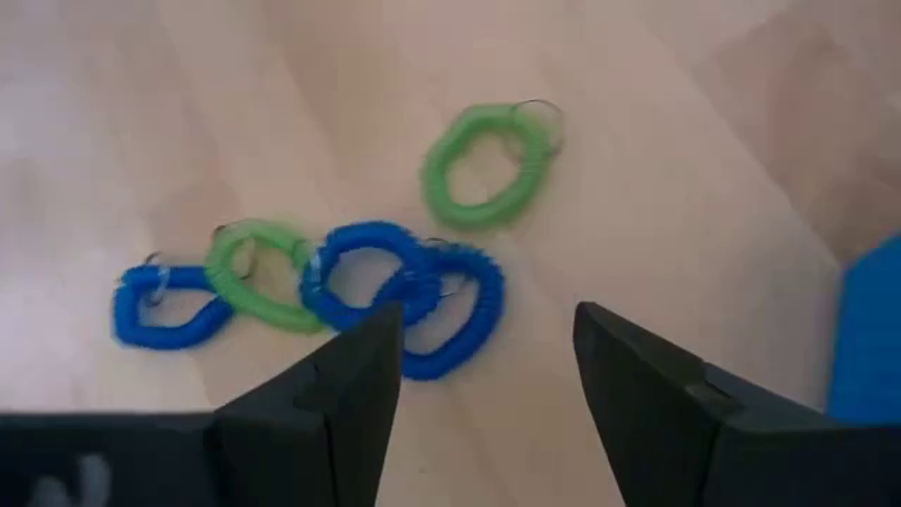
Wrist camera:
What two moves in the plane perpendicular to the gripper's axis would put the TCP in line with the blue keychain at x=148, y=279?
Left 14.1 cm, down 2.3 cm.

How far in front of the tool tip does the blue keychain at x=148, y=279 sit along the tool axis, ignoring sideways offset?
8.3 cm.

